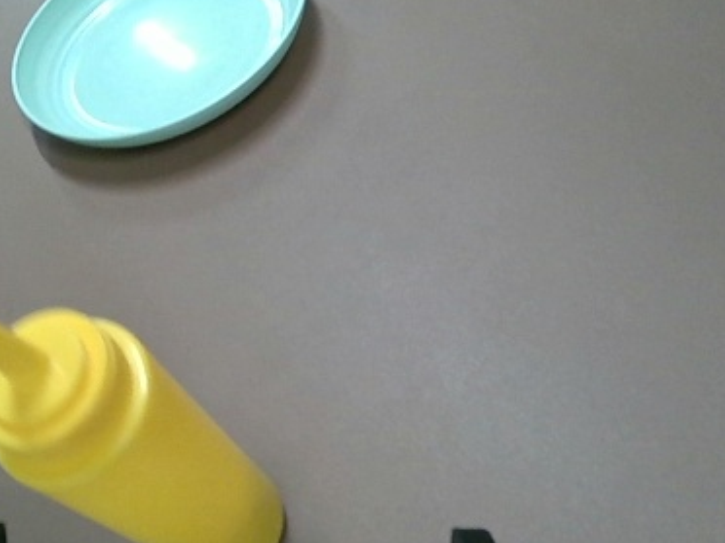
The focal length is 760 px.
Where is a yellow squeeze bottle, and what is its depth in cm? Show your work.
Location: (82, 417)
Opposite edges: (28, 484), (146, 350)
Span in pixels = √((146 − 28)² + (484 − 350)²) = 179 px
Actual span ≈ 4.4 cm
Depth = focal length × actual span ÷ span in pixels = 760 × 4.4 ÷ 179 = 18.7 cm
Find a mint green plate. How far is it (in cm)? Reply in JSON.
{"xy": [170, 28], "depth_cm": 49.4}
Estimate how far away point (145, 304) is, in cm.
38.4
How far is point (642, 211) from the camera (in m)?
0.33
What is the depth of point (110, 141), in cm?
42.5
